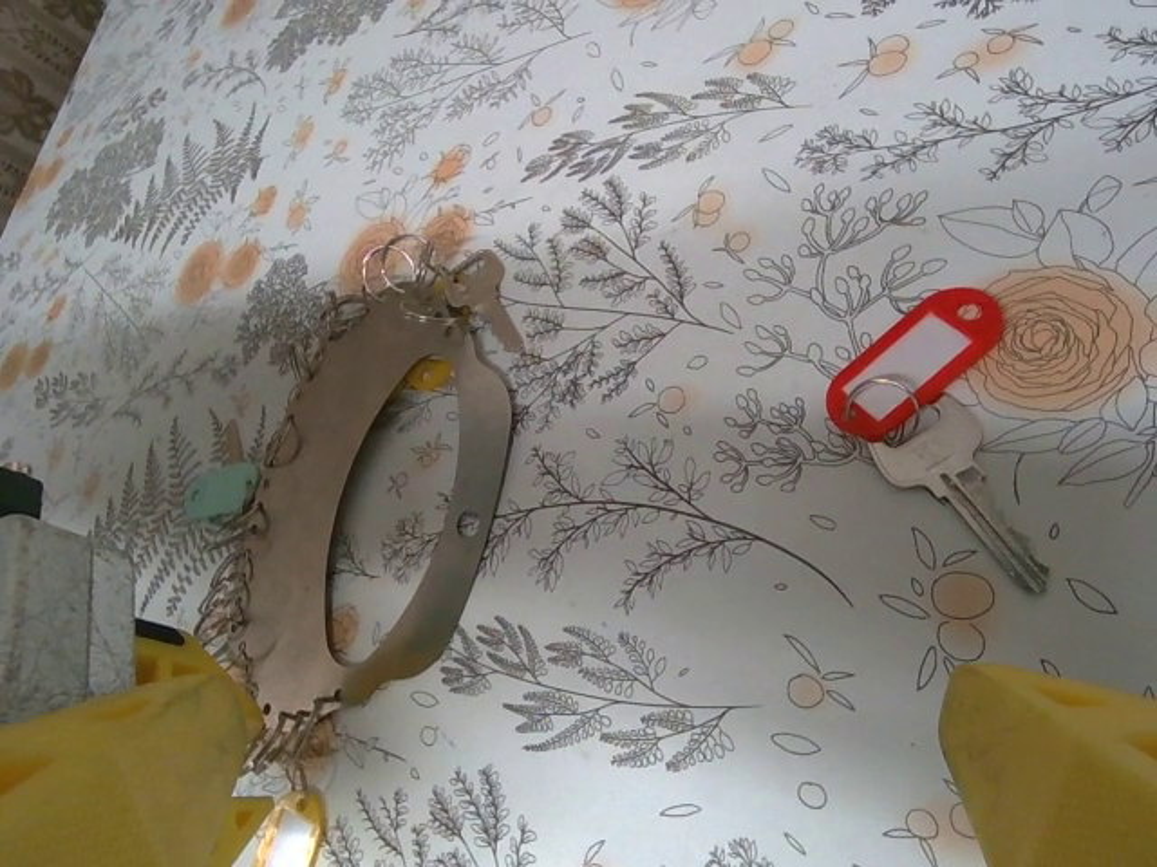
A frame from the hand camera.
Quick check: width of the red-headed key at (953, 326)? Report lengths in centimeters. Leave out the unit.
2.2
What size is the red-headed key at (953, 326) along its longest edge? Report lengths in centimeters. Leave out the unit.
4.9
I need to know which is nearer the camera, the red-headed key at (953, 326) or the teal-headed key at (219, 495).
red-headed key
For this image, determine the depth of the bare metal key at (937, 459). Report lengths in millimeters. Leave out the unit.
171
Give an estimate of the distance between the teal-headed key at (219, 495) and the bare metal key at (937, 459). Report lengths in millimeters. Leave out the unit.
287
